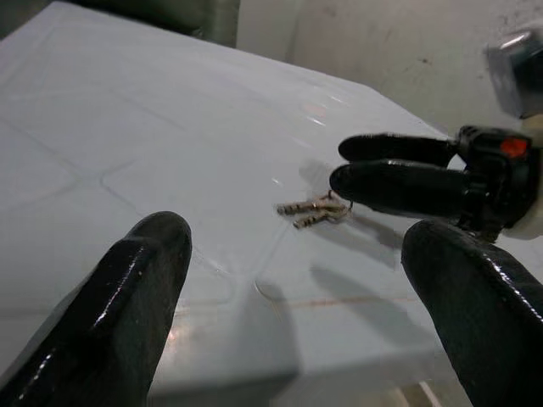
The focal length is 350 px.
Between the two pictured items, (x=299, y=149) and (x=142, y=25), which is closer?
(x=299, y=149)

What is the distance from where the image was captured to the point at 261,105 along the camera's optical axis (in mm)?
436

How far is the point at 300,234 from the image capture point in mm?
209

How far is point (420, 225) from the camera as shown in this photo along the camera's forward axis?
0.324ft

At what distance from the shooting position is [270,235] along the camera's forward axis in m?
0.198

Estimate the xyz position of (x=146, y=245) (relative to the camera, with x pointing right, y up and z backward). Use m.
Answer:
(-0.028, -0.009, -0.074)

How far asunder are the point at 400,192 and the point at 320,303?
8.0 cm

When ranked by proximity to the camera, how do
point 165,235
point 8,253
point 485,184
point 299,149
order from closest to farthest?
point 165,235, point 8,253, point 485,184, point 299,149

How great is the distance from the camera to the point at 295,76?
694mm

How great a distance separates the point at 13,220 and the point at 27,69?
222mm

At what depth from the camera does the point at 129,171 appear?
209 millimetres

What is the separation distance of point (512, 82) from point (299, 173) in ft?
0.506

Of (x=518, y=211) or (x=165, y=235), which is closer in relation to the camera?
(x=165, y=235)

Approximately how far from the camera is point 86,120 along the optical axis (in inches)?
9.76

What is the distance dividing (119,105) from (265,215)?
6.89 inches

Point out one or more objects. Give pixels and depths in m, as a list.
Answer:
- keys (326, 209): 0.244 m

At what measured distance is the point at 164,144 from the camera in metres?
0.254

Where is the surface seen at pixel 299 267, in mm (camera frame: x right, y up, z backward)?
(13, -33, -182)
